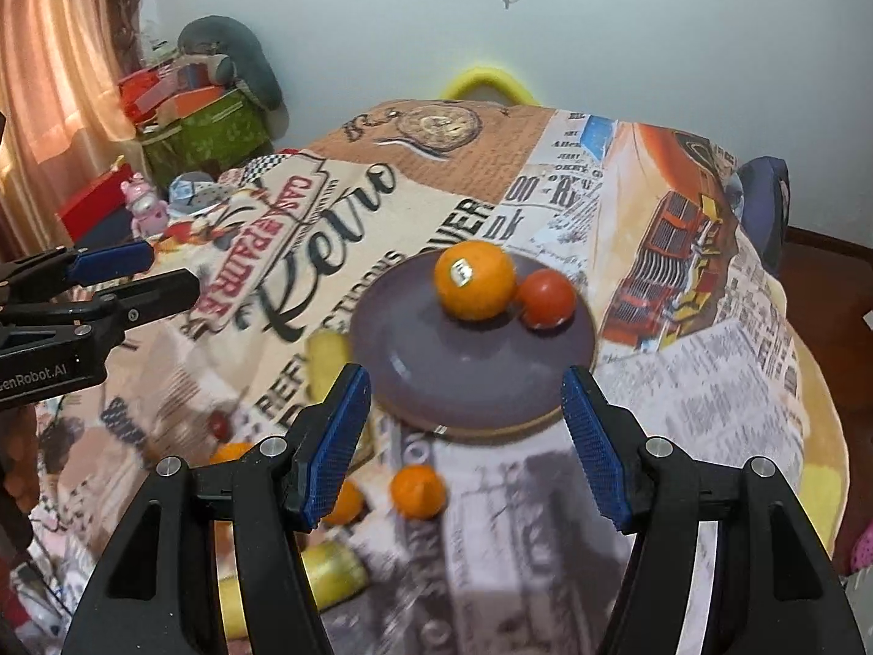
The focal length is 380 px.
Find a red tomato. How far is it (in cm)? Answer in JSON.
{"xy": [546, 298], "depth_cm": 28.5}
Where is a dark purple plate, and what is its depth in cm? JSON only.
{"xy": [426, 365], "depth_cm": 28.2}
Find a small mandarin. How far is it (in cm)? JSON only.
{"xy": [418, 491], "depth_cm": 19.1}
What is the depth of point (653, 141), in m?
0.491
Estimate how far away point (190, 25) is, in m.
1.041
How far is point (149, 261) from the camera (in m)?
0.168
